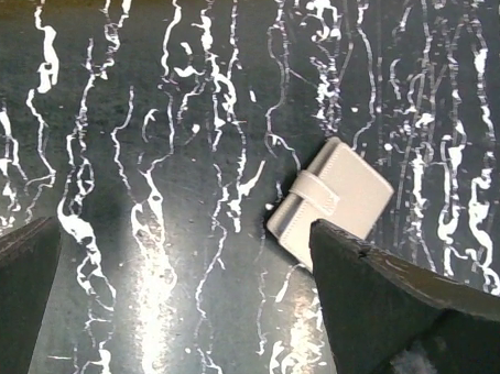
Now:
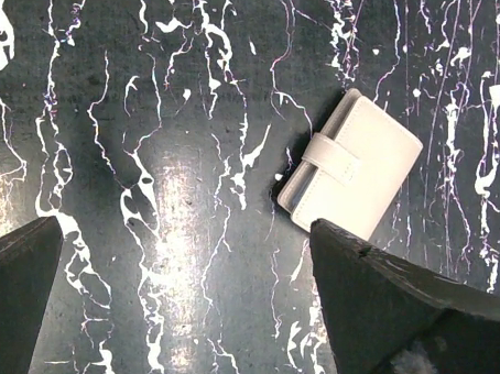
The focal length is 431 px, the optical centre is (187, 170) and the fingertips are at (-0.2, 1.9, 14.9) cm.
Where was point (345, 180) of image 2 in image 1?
[326, 212]
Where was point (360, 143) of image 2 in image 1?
[340, 182]
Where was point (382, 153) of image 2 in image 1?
[359, 193]
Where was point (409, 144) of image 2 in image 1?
[381, 188]
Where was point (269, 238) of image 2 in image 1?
[258, 260]
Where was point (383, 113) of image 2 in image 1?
[360, 160]
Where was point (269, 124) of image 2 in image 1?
[263, 161]
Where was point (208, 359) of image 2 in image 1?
[197, 369]
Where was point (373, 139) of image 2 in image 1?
[352, 180]
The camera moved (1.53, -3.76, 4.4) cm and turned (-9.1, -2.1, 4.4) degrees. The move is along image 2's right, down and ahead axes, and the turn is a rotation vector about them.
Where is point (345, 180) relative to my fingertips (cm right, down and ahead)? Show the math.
In image 1: (326, 212)
Lens distortion: small
With the camera's turn undone = (326, 212) rotated by (9.1, 2.1, -4.4) degrees = (344, 132)
Shift in y = 132 - 180 = -48 px
Pixels from centre = 132 - 170 = -38 px
Depth = (focal length × move down - pixels from centre × move ahead) / shift = (431 × (-3.76) - (-38) × 4.4) / (-48) = (-1620.56 - (-167.2)) / (-48) = -1453.36 / (-48) = 30.3 cm
Right of the camera = (x - centre x) × depth / focal length = (345 - 187) × 30.3 / 431 = 11.1 cm
Down from the camera = (y - centre y) × depth / focal length = (180 - 170) × 30.3 / 431 = 0.7 cm
Offset = (right, down, depth) - fingertips = (11.1, 0.7, 30.3) - (-0.2, 1.9, 14.9) = (11.3, -1.2, 15.4) cm
Between the fingers? no
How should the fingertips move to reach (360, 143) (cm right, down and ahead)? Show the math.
In image 1: (340, 182)
Lens distortion: small
With the camera's turn undone = (340, 182) rotated by (9.1, 2.1, -4.4) degrees = (358, 100)
Shift in y = 100 - 143 = -43 px
Pixels from centre = 100 - 170 = -70 px
Depth = (focal length × move down - pixels from centre × move ahead) / shift = (431 × (-3.76) - (-70) × 4.4) / (-43) = (-1620.56 - (-308)) / (-43) = -1312.56 / (-43) = 30.5 cm
Right of the camera = (x - centre x) × depth / focal length = (360 - 187) × 30.5 / 431 = 12.2 cm
Down from the camera = (y - centre y) × depth / focal length = (143 - 170) × 30.5 / 431 = -1.9 cm
Offset = (right, down, depth) - fingertips = (12.2, -1.9, 30.5) - (-0.2, 1.9, 14.9) = (12.4, -3.8, 15.6) cm
Between the fingers? no
